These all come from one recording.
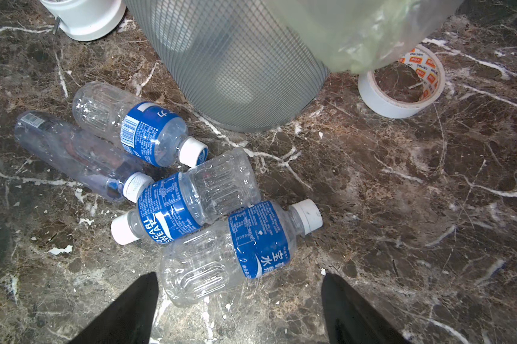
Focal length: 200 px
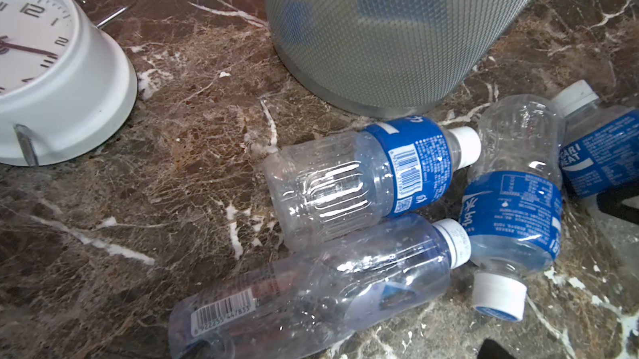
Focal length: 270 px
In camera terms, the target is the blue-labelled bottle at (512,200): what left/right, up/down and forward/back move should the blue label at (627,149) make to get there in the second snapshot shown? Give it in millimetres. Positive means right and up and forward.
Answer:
(-107, -36, -29)
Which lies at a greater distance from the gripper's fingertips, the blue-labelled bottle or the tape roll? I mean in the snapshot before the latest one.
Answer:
tape roll
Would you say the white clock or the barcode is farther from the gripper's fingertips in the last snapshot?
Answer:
white clock
